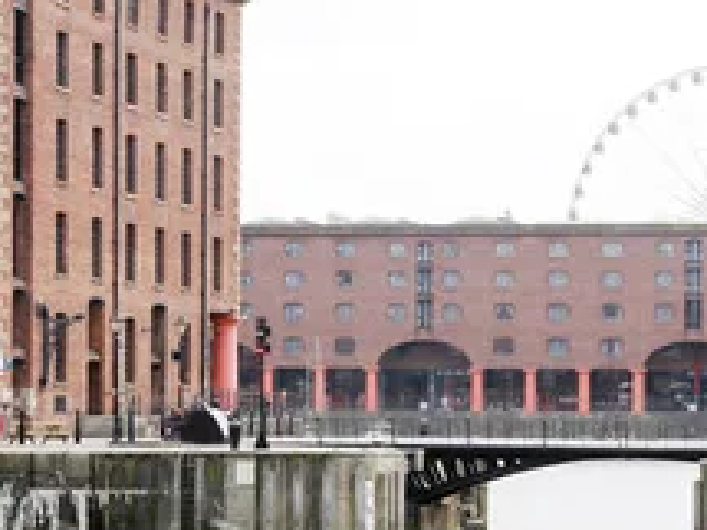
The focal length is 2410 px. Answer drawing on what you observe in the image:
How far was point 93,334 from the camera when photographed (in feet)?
240

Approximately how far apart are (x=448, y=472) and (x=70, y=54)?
57.5 feet

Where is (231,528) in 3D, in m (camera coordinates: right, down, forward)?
(-2.72, 5.86, 53.52)

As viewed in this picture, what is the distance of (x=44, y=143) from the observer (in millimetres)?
69531

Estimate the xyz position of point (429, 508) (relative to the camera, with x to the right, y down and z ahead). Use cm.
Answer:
(203, 653, 6447)

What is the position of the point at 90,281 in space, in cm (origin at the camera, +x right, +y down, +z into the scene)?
(-790, 50, 7248)

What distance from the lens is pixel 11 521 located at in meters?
53.4

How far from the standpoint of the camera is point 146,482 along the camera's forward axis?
53.7 meters

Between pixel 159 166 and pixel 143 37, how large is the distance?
13.9ft

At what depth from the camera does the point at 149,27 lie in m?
77.2

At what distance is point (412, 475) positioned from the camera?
62.2m

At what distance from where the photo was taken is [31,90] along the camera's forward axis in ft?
226

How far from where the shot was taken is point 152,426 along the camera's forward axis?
235ft

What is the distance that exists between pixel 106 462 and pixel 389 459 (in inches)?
263

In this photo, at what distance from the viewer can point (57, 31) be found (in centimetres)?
7080

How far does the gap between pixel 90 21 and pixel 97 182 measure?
4825 millimetres
